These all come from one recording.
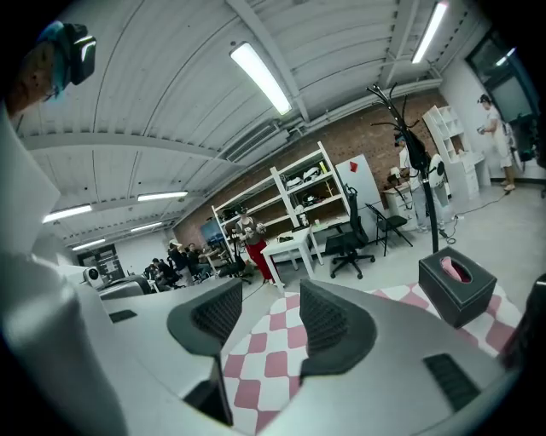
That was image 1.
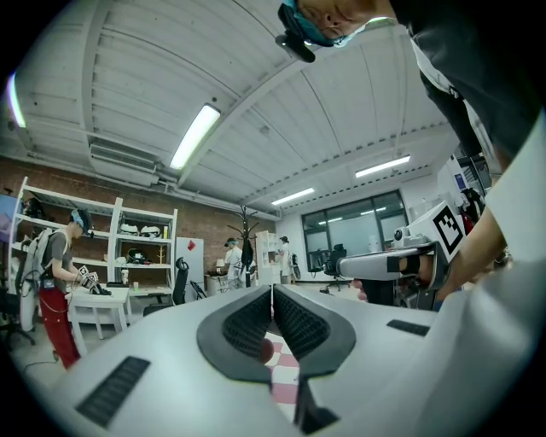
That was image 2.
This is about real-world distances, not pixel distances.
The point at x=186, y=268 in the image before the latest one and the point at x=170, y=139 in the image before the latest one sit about 301 cm from each other.
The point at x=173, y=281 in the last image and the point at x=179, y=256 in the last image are 40 cm apart.
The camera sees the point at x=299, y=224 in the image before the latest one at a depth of 221 cm.
